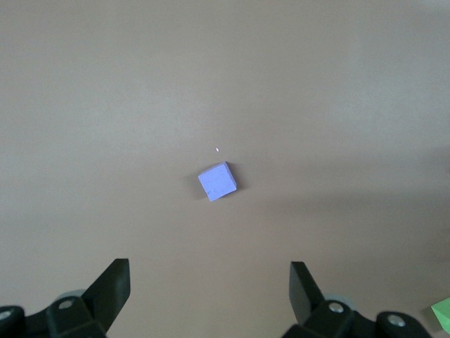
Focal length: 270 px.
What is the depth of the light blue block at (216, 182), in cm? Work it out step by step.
Actual size ≈ 6.3 cm
Edge pixels: (204, 188), (231, 175)
Size in pixels = √((231 − 204)² + (188 − 175)²) = 30 px
Depth = focal length × actual size ÷ size in pixels = 270 × 6.3 ÷ 30 = 56.7 cm
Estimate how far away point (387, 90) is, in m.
0.585
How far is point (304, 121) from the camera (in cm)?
60.1
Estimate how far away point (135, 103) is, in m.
0.613
